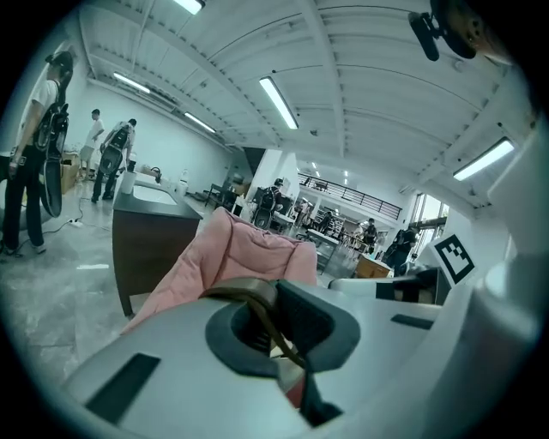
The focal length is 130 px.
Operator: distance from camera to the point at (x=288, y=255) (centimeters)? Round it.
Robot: around 72 cm
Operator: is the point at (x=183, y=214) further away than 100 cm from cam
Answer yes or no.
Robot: no
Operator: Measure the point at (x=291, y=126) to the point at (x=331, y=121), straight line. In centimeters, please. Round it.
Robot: around 78 cm
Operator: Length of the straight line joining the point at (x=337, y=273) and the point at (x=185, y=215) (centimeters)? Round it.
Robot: around 305 cm
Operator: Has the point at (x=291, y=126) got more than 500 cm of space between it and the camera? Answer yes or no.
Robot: no
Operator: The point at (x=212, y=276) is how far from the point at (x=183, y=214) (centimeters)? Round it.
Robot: around 37 cm
